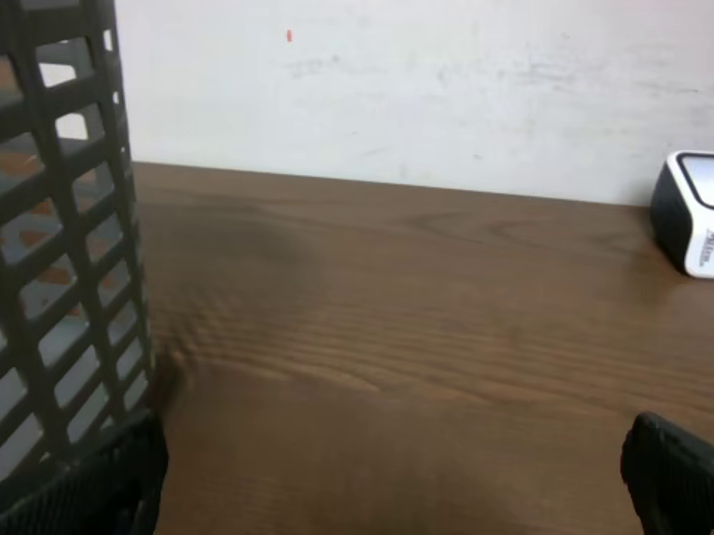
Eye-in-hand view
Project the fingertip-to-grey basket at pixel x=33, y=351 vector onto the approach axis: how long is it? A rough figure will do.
61mm

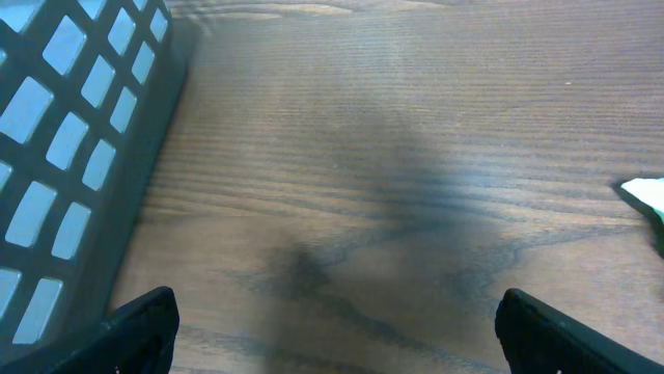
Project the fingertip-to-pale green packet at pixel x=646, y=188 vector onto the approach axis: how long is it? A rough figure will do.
87mm

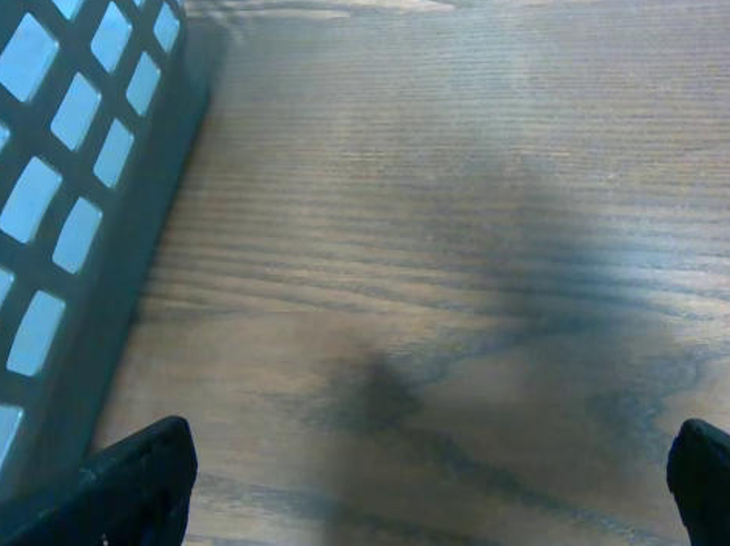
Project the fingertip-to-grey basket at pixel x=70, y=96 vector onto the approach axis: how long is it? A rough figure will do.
101mm

